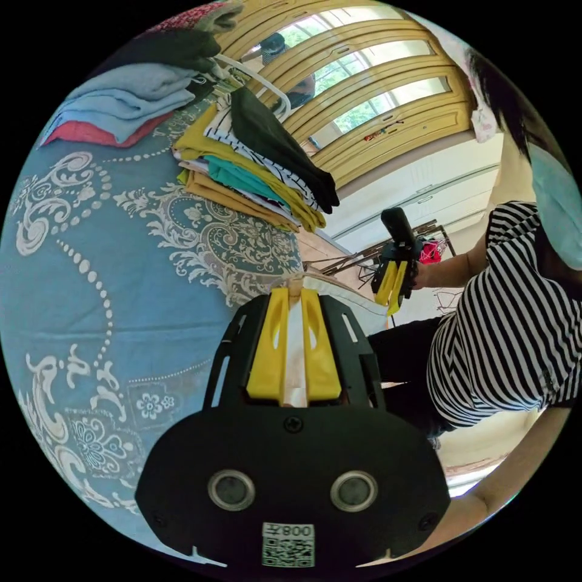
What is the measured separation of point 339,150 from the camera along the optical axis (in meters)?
1.001

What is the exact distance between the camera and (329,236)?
7.322 feet

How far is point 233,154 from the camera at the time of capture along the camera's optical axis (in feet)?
0.710

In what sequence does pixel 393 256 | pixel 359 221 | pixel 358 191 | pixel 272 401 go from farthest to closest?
1. pixel 359 221
2. pixel 358 191
3. pixel 393 256
4. pixel 272 401

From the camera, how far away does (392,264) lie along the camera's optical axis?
0.263 metres

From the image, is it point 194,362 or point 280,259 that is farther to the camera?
point 280,259

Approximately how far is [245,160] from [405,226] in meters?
0.298

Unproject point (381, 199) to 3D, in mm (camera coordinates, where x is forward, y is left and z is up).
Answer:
(1520, -936, 1049)

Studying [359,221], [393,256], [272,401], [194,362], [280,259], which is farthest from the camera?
[359,221]

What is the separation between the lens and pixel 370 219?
75.36 inches

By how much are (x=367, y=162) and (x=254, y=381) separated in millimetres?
1713

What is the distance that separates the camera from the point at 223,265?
27.6cm

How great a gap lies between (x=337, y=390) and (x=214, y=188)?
37.6 centimetres

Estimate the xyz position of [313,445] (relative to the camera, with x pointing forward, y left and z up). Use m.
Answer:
(0.041, -0.006, -0.046)

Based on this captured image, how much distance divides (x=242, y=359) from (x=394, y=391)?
1.578 ft

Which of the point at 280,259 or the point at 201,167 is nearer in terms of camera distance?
the point at 201,167

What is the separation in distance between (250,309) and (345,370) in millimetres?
63

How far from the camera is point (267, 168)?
263 millimetres

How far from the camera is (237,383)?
6.3 centimetres

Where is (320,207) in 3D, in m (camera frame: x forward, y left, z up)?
(0.366, -0.060, 0.210)

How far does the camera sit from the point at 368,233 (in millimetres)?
2234

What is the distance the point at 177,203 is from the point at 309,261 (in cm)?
134.1

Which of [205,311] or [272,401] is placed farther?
[205,311]
